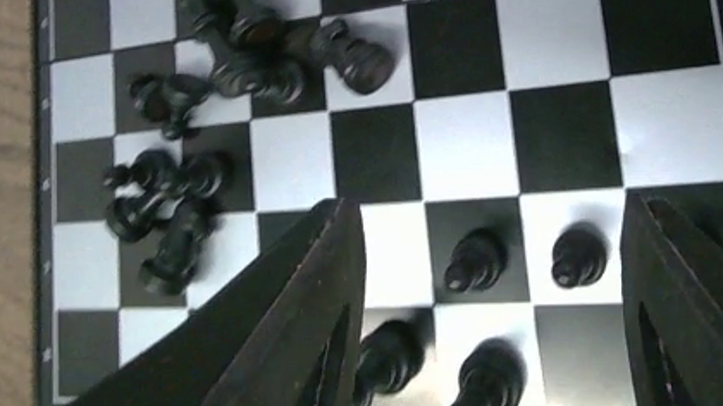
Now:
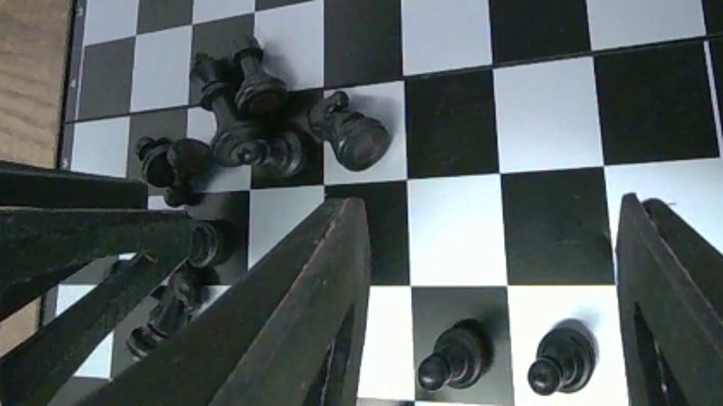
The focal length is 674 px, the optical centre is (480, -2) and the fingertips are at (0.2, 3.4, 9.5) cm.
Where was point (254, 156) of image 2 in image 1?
[255, 86]
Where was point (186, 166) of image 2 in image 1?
[181, 101]
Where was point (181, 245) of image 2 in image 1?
[183, 178]
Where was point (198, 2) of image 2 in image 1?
out of view
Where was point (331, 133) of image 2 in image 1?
[336, 59]
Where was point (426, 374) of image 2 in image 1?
[452, 278]
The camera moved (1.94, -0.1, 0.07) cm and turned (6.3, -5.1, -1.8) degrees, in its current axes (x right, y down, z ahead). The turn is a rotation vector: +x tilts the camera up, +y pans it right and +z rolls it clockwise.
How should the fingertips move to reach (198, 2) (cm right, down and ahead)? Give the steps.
In image 1: out of view, so can't triangulate
Depth ≈ 26.5 cm
Right of the camera = (x - centre x) * depth / focal length = (198 - 480) * 26.5 / 674 = -11.1 cm
Down from the camera = (y - centre y) * depth / focal length = (2 - (-2)) * 26.5 / 674 = 0.2 cm
From the fingertips = (right, down, depth) - fingertips = (-11.1, 0.2, 26.5) - (0.2, 3.4, 9.5) = (-11.3, -3.2, 17.0) cm
Between the fingers? no
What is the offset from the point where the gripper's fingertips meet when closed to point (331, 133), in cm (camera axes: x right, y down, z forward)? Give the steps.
In image 1: (336, 59)
Lens distortion: small
Corrected for the turn = (336, 59) rotated by (-6.3, 5.1, 1.8) degrees = (393, 130)
Shift in x = 393 - 331 = 62 px
Pixels from centre = 393 - 480 = -87 px
Depth = (focal length * move right - pixels from centre * move ahead) / shift = (674 * 1.94 - (-87) * 0.07) / 62 = (1307.56 - (-6.09)) / 62 = 1313.65 / 62 = 21.2 cm
Right of the camera = (x - centre x) * depth / focal length = (331 - 480) * 21.2 / 674 = -4.7 cm
Down from the camera = (y - centre y) * depth / focal length = (133 - (-2)) * 21.2 / 674 = 4.2 cm
From the fingertips = (right, down, depth) - fingertips = (-4.7, 4.2, 21.2) - (0.2, 3.4, 9.5) = (-4.9, 0.8, 11.7) cm
Between the fingers? no
